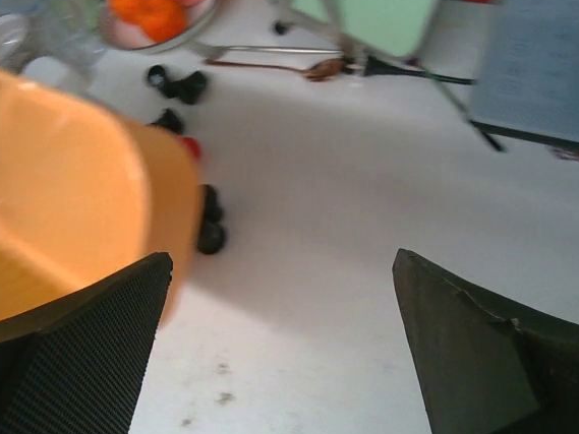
The camera sees pixel x=411, y=366 at a depth of 0.348 m.
The camera sees pixel x=199, y=164 at a depth of 0.493 m.
The camera sees pixel x=464, y=290 at a depth of 0.103 m.
The camera sees pixel x=444, y=334 at a depth of 0.105 m.
The camera sees pixel x=149, y=106 at a depth of 0.558 m.
The camera sees pixel x=273, y=244 at a depth of 0.425 m.
Measured in 3D, the distance from pixel x=497, y=337 to pixel x=444, y=334 is 0.027 m.
